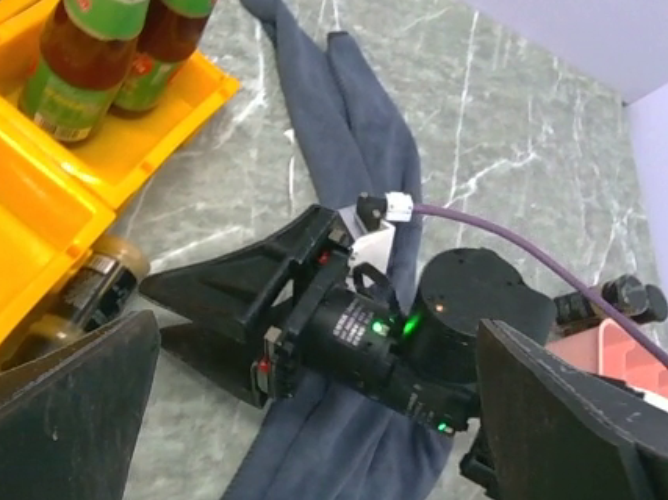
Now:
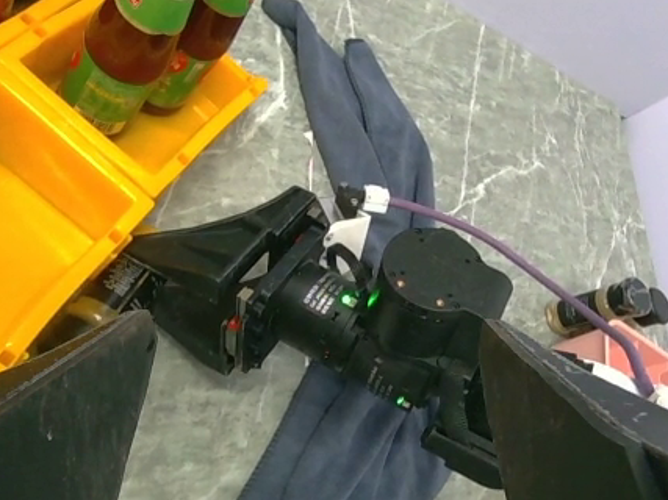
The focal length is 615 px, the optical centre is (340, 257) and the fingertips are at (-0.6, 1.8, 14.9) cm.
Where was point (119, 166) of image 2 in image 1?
[78, 177]
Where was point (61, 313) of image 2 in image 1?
[22, 333]
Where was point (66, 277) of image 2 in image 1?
[23, 294]
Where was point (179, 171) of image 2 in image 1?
[143, 179]
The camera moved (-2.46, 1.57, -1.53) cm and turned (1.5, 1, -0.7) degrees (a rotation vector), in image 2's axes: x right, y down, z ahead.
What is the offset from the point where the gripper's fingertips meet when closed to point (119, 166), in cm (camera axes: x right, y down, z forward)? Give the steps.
In image 1: (78, 177)
Lens distortion: small
Corrected for the turn = (78, 177) rotated by (-1.5, -1, 0.7) degrees = (67, 190)
Shift in x = 67 - 119 = -52 px
Pixels from centre = 67 - 340 = -273 px
Depth = (focal length * move right - pixels from centre * move ahead) / shift = (615 * (-2.46) - (-273) * (-1.53)) / (-52) = (-1512.9 - 417.69) / (-52) = -1930.59 / (-52) = 37.1 cm
Right of the camera = (x - centre x) * depth / focal length = (119 - 340) * 37.1 / 615 = -13.3 cm
Down from the camera = (y - centre y) * depth / focal length = (166 - 257) * 37.1 / 615 = -5.5 cm
Offset = (right, down, depth) - fingertips = (-13.3, -5.5, 37.1) - (-0.6, 1.8, 14.9) = (-12.7, -7.3, 22.2) cm
Between the fingers? no
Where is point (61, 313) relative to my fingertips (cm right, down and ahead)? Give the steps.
In image 1: (22, 333)
Lens distortion: small
Corrected for the turn = (22, 333) rotated by (-1.5, -1, 0.7) degrees = (6, 346)
Shift in x = 6 - 61 = -55 px
Pixels from centre = 6 - 340 = -334 px
Depth = (focal length * move right - pixels from centre * move ahead) / shift = (615 * (-2.46) - (-334) * (-1.53)) / (-55) = (-1512.9 - 511.02) / (-55) = -2023.92 / (-55) = 36.8 cm
Right of the camera ≈ -16.8 cm
Down from the camera ≈ 3.4 cm
Offset = (right, down, depth) - fingertips = (-16.8, 3.4, 36.8) - (-0.6, 1.8, 14.9) = (-16.2, 1.6, 21.9) cm
Between the fingers? no
